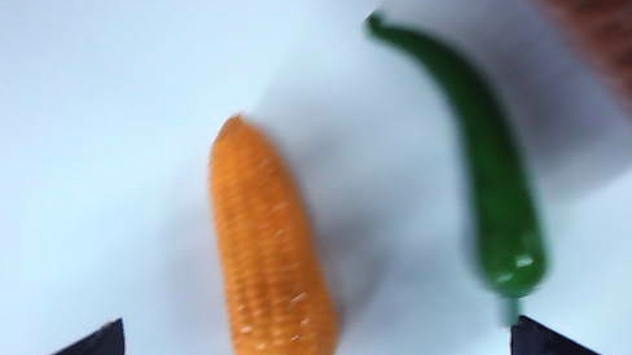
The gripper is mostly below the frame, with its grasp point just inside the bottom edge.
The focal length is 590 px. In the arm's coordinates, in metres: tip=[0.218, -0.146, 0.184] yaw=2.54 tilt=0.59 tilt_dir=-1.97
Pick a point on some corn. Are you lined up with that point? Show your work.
Corn: pixel (270, 259)
Where the gripper would land: (364, 344)
Offset right in the picture ~ -0.037 m
Offset up in the picture ~ 0.036 m
Picture right, in the arm's axes = (cos(yaw), sin(yaw)) = (cos(2.54), sin(2.54)) = (-0.824, 0.566)
Picture up, in the arm's axes = (-sin(yaw), cos(yaw)) = (-0.566, -0.824)
Move = offset right * picture right + offset up * picture up = -0.037 * (-0.824, 0.566) + 0.036 * (-0.566, -0.824) = (0.010, -0.051) m
Goal = tip + move = (0.218, -0.146) + (0.010, -0.051) = (0.228, -0.197) m
Distance to move = sqrt(0.010**2 + (-0.051)**2) = 0.052 m
Lined up (within 0.02 m)? 0.052 >= 0.02, so no
